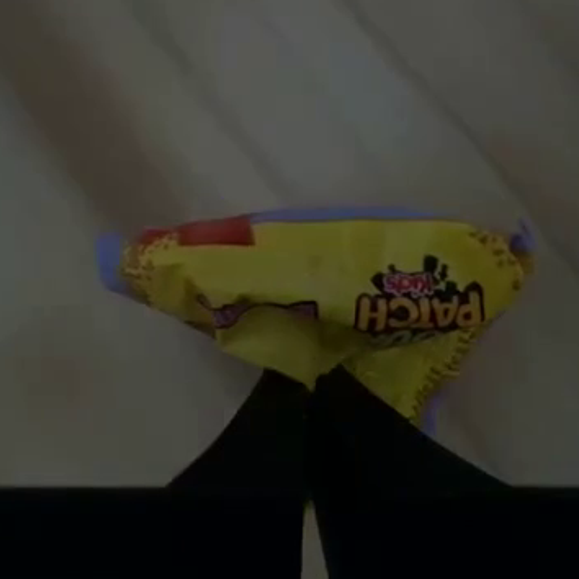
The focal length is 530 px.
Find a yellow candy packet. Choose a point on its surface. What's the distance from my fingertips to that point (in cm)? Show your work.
Where the fingertips would meet: pixel (306, 378), depth: about 10.9 cm
Yellow candy packet: pixel (365, 290), depth: about 9.1 cm
Forward = object depth - fingertip depth = 9.1 - 10.9 = -1.8 cm
Right of the fingertips: about 0.8 cm
Down from the fingertips: about -1.8 cm
Total distance = sqrt(forward^2 + right^2 + down^2) = sqrt((-1.8)^2 + 0.8^2 + (-1.8)^2) = 2.7 cm
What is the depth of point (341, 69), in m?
0.116
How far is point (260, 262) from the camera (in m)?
0.093
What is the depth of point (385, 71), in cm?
11.2
